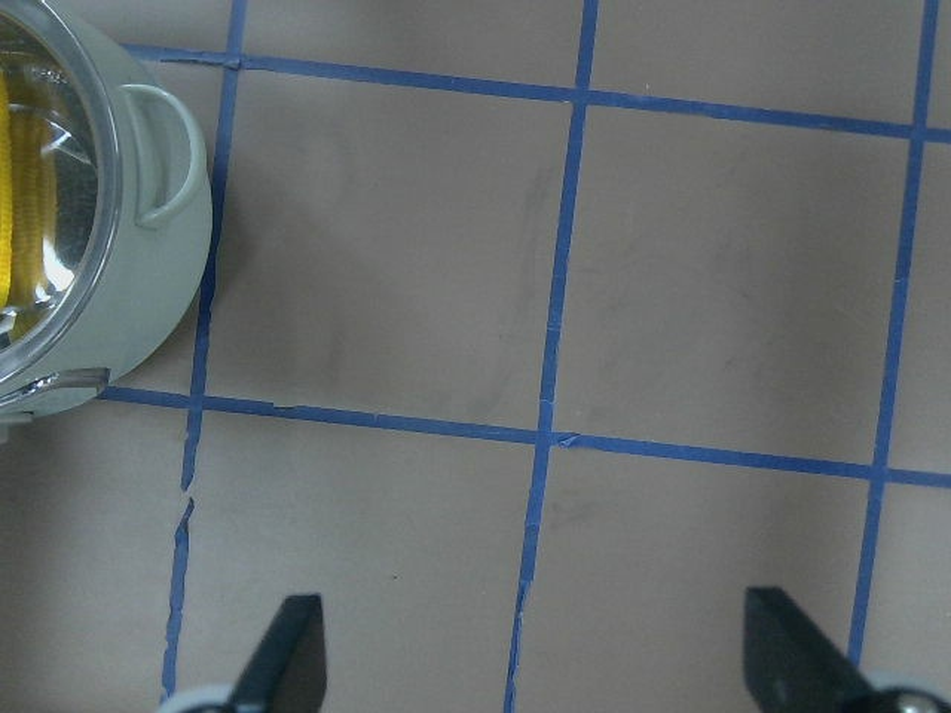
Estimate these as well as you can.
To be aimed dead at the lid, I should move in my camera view up.
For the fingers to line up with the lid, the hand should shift 282 mm left.
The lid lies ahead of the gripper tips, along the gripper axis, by 290 mm.
